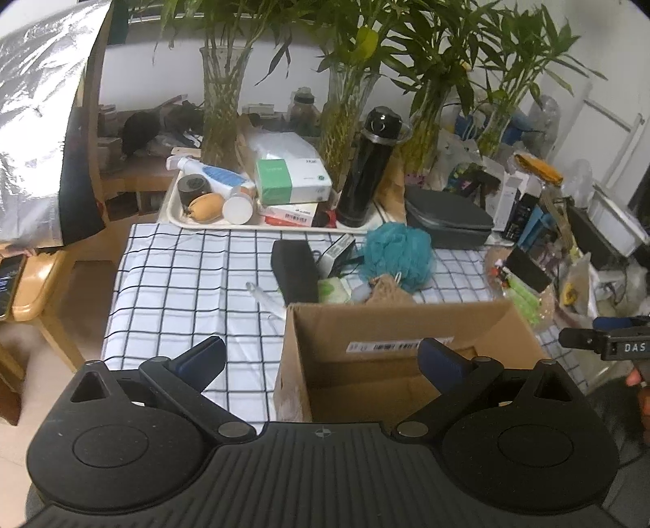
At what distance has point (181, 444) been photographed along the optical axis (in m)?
0.051

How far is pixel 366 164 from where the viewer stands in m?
0.512

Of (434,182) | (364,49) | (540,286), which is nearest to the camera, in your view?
(364,49)

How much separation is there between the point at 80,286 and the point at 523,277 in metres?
1.345

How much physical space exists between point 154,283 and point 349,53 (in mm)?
540

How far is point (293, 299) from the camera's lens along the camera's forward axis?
1.219ft

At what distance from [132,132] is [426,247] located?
856mm

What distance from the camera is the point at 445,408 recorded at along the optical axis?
6.8 centimetres

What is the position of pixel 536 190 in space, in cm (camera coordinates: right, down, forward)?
(54.6, -20.5, 60.8)

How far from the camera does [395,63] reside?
1.536 ft

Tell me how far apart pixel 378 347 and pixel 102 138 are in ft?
3.344

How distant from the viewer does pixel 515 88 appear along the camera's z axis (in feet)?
1.891

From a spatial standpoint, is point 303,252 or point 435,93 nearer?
point 303,252

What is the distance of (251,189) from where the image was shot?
537 mm

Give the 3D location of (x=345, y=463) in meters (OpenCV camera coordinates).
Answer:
(0.005, 0.038, 0.051)

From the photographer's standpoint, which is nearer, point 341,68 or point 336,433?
point 336,433

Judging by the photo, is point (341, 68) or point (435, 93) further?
point (435, 93)

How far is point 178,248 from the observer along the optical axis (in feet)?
1.504

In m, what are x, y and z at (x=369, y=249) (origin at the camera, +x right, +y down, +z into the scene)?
(0.076, -0.035, 0.477)

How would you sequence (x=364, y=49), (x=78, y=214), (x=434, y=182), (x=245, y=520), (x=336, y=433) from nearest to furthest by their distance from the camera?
1. (x=245, y=520)
2. (x=336, y=433)
3. (x=364, y=49)
4. (x=78, y=214)
5. (x=434, y=182)

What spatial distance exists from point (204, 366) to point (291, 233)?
456mm

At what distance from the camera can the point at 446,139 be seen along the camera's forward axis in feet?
2.782

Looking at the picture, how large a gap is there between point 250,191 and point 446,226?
0.385m
